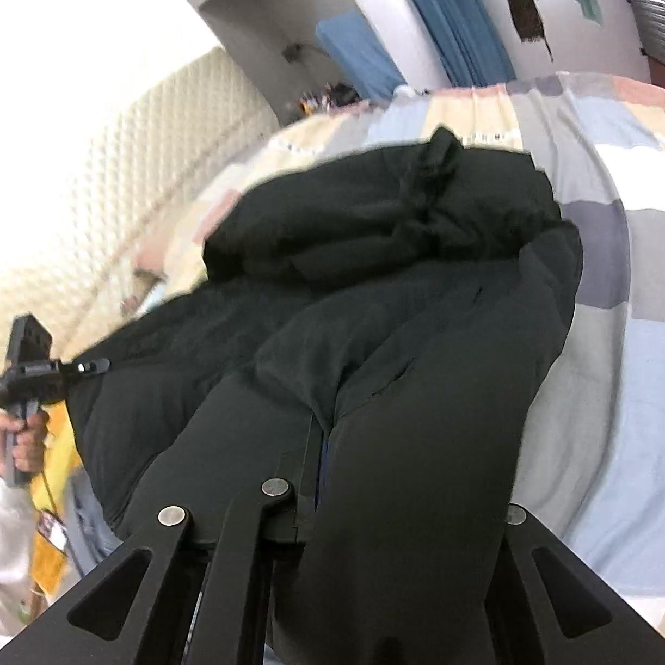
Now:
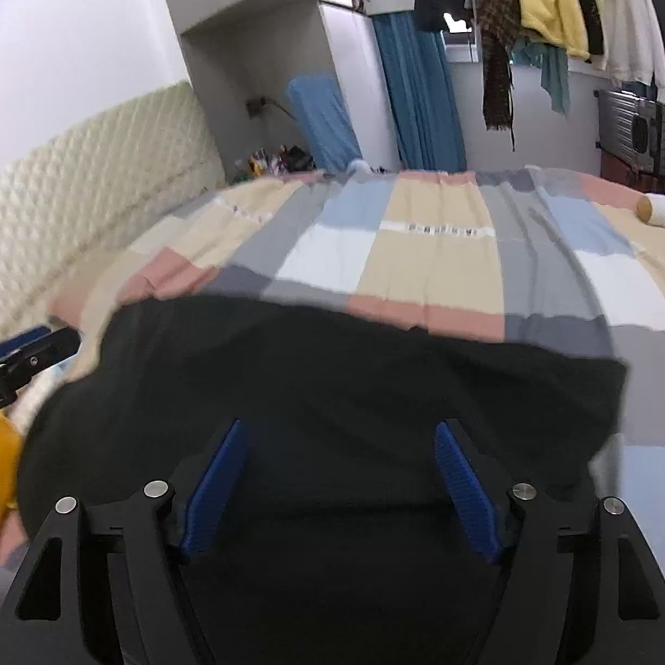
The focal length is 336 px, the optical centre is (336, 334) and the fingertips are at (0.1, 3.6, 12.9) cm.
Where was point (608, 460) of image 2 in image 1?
[613, 328]
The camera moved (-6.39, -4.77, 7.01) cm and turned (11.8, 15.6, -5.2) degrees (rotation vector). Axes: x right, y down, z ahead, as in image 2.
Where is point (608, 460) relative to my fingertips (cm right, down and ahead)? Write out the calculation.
Match in image 1: (613, 328)
Lens distortion: too large to triangulate
Depth by eye ≈ 21.0 cm
Right of the camera ≈ 24.5 cm
Down from the camera ≈ 11.3 cm
Offset = (right, down, depth) − fingertips = (24.5, 11.3, 21.0) − (0.1, 3.6, 12.9) = (24.4, 7.7, 8.1) cm
Would closing now pinch that exact spot? no
